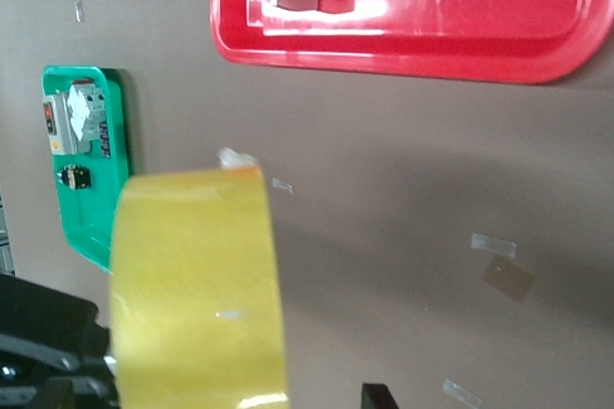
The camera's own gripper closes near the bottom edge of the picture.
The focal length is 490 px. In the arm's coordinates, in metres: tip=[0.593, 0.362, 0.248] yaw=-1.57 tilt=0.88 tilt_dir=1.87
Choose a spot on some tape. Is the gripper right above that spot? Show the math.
Tape: pixel (199, 316)
Where the gripper would land: (222, 393)
Offset right in the picture: about -0.005 m
Offset up in the picture: about 0.029 m
Picture right, in the arm's axes = (cos(yaw), sin(yaw)) = (cos(-1.57), sin(-1.57)) = (0.001, -1.000)
Picture up, in the arm's axes = (-sin(yaw), cos(yaw)) = (1.000, 0.001)
Move = offset right * picture right + offset up * picture up = -0.005 * (0.001, -1.000) + 0.029 * (1.000, 0.001) = (0.029, 0.005) m
New position = tip + move = (0.593, 0.362) + (0.029, 0.005) = (0.622, 0.367) m
Length of the move = sqrt(0.029^2 + 0.005^2) = 0.029 m
Lined up (within 0.02 m)? 0.029 >= 0.02, so no
